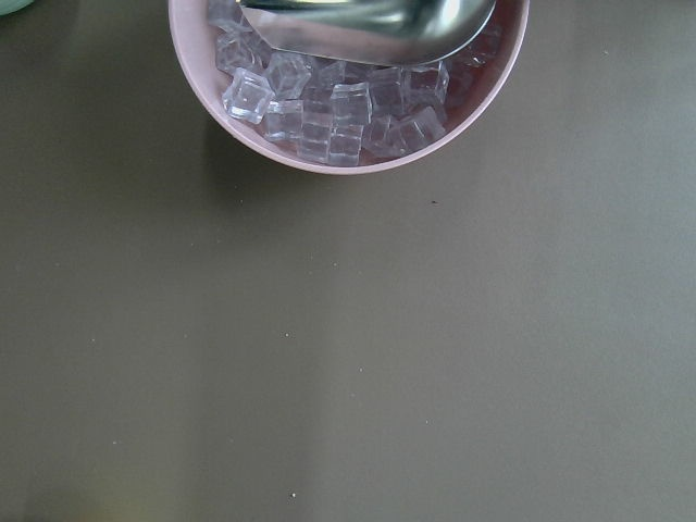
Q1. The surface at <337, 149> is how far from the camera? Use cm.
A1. 31.9

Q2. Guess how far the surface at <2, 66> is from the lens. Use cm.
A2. 38.5

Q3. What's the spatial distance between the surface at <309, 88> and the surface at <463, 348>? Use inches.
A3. 8.2

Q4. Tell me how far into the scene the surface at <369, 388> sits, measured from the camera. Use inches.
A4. 14.3

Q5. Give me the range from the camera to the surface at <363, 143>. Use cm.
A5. 31.5

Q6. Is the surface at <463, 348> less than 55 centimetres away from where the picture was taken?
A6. Yes.

